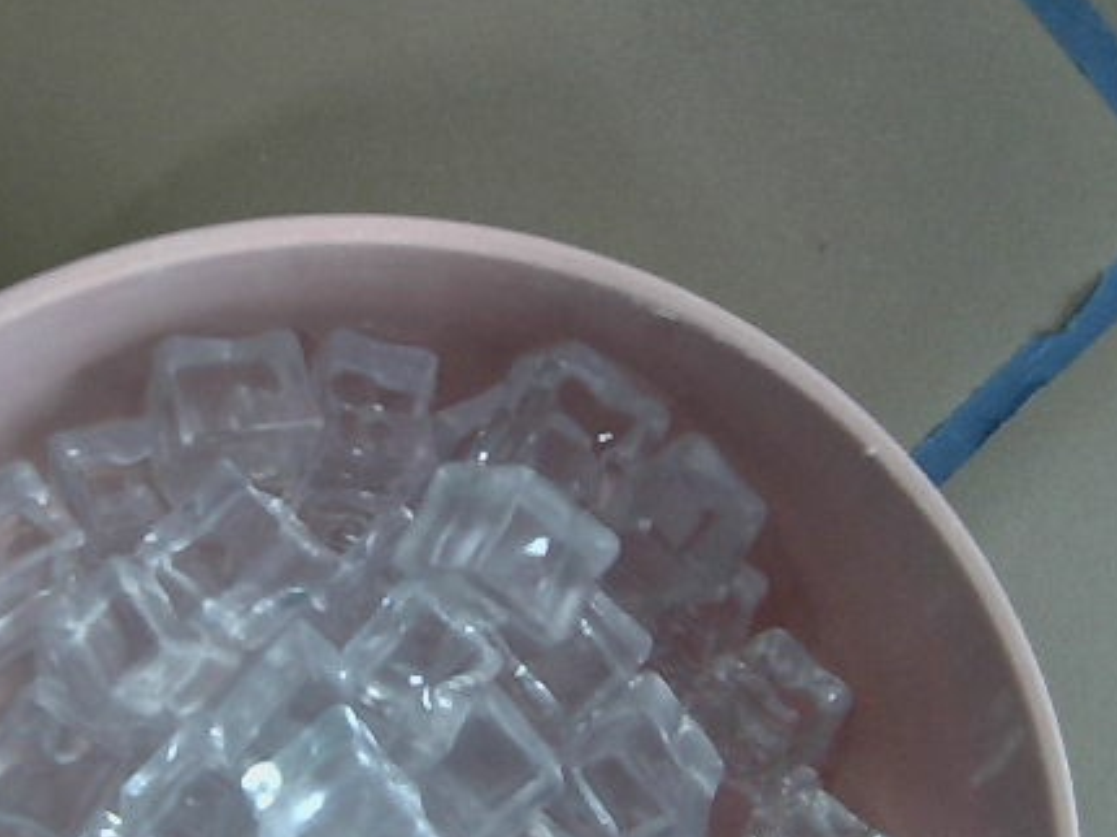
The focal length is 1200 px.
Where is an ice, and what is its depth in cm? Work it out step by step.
Pixel: (235, 404)
Edges: (154, 418), (318, 409)
Span in pixels = √((318 - 154)² + (418 - 409)²) = 164 px
Actual span ≈ 2.7 cm
Distance = focal length · actual span / span in pixels = 1200 · 2.7 / 164 = 19.8 cm
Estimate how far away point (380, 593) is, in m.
0.193
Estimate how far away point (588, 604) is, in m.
0.199
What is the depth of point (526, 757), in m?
0.193
